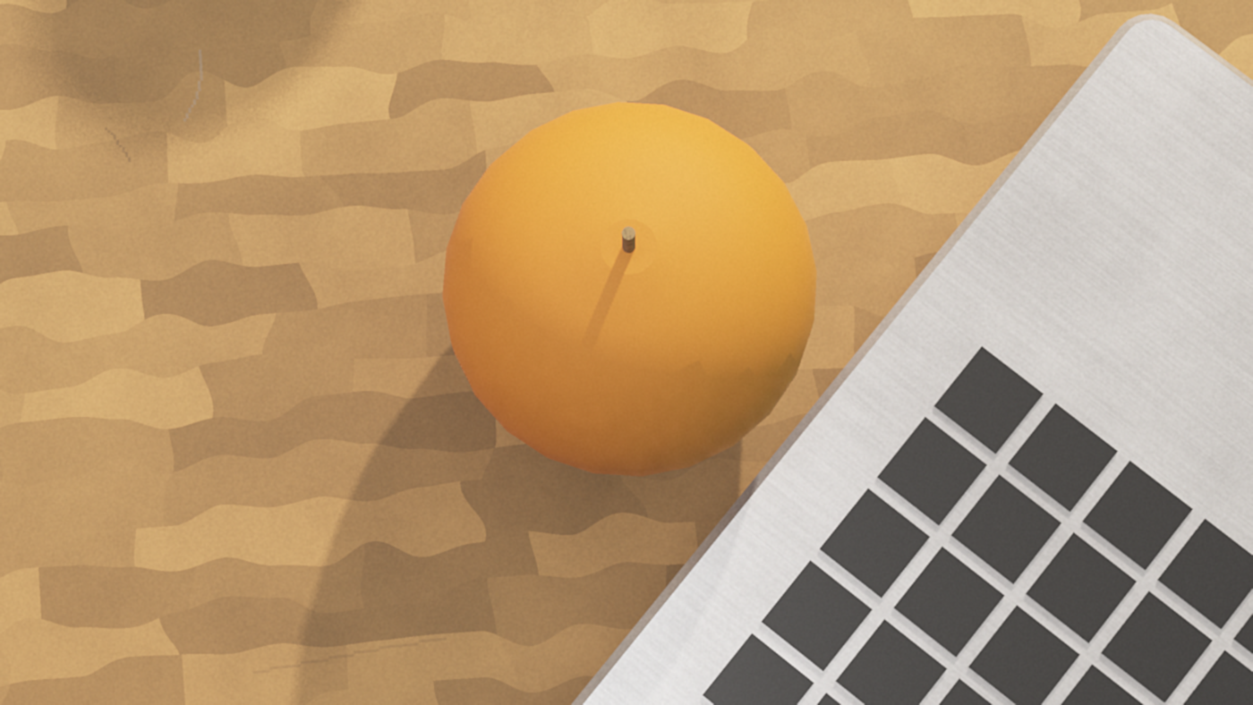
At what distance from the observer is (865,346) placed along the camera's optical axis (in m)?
0.577

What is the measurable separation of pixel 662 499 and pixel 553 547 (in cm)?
2.5

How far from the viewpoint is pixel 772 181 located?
0.543 meters

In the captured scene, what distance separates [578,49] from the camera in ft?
1.976

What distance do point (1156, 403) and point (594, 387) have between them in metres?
0.124

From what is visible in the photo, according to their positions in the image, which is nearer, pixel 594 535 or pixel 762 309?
pixel 762 309

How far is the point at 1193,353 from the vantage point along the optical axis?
1.886 feet

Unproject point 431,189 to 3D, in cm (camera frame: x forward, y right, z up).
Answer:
(59.6, -4.2, 3.5)

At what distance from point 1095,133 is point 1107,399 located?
57mm

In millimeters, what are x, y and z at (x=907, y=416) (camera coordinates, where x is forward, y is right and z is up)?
(573, 57, -13)

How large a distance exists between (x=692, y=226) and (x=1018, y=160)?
0.307 ft

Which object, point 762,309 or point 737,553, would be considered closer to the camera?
point 762,309

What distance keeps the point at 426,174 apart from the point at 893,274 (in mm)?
102

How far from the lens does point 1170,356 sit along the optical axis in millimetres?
575

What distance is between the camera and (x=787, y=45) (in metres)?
0.602

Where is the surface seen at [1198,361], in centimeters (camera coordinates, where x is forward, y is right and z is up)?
(57.5, 11.8, -0.2)

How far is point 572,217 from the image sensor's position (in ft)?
1.723

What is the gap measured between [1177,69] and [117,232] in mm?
227

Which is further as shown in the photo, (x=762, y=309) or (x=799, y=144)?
(x=799, y=144)

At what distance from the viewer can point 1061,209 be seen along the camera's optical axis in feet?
1.908

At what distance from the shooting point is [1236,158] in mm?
584
